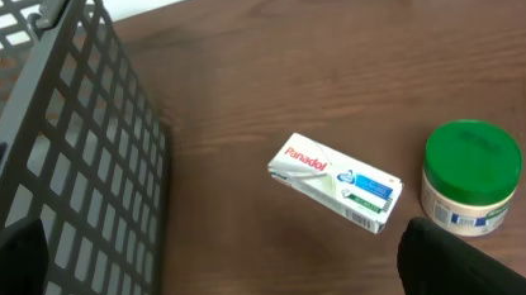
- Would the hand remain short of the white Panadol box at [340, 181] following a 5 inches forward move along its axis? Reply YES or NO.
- YES
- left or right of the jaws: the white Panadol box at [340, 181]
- Right
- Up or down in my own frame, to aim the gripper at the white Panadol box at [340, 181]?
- Down
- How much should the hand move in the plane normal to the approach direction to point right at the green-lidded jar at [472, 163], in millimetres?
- 187 millimetres to the right and 110 millimetres down
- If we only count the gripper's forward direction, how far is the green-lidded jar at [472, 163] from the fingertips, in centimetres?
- 18.2 centimetres
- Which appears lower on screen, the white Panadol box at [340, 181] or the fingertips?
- The fingertips
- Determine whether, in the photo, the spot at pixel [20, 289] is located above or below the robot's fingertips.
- Below
